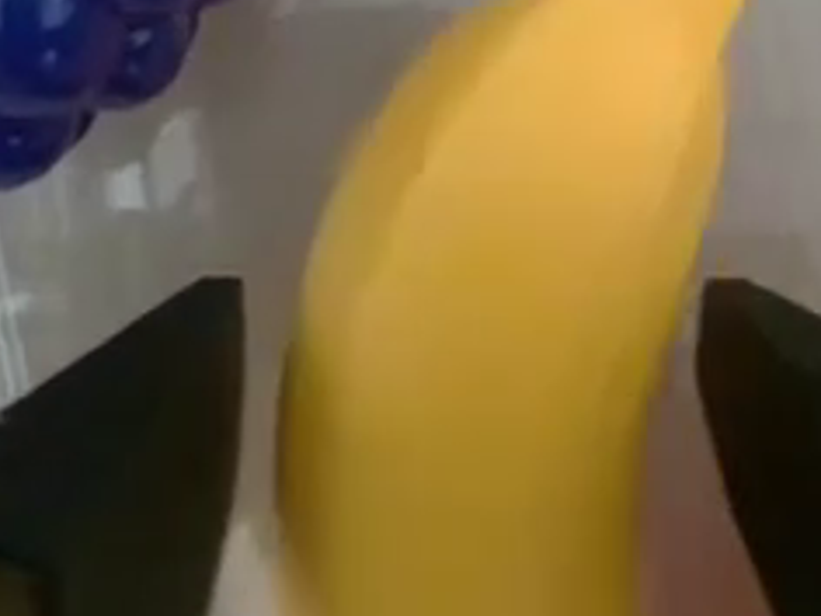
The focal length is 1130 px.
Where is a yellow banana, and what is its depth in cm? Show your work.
Location: (527, 186)
Endpoints: (302, 318), (662, 355)
Size in the image = √((662 − 302)² + (355 − 318)²) = 362 px
Physical size ≈ 3.1 cm
Distance = focal length × physical size / size in the image = 1130 × 3.1 / 362 = 9.7 cm
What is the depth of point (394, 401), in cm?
9.1
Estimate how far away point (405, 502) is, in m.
0.092
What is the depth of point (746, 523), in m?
0.096
